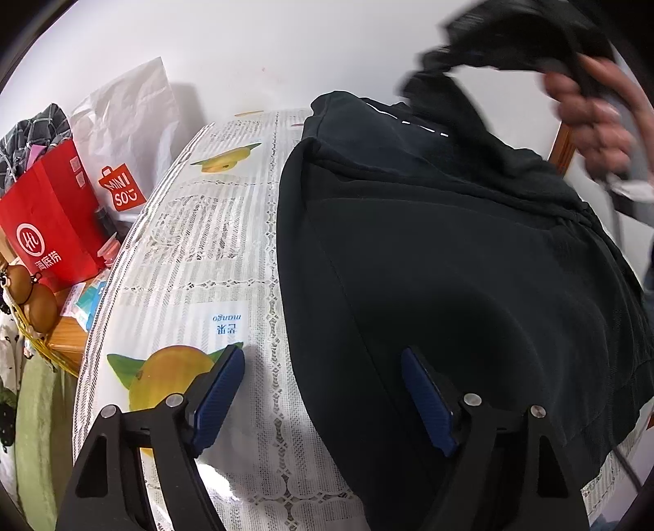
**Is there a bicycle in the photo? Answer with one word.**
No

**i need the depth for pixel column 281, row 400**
~0.107 metres

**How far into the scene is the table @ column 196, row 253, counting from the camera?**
~0.164 metres

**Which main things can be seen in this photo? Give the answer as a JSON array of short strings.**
["black garment", "patterned table cover with fruit pictures", "red bag", "white bag with a red logo", "human hand", "black handheld device", "gripper jaws with blue pads", "brown round objects", "green cushion-like fabric"]

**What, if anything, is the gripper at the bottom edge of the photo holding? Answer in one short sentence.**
The gripper is not holding anything between its open jaws.

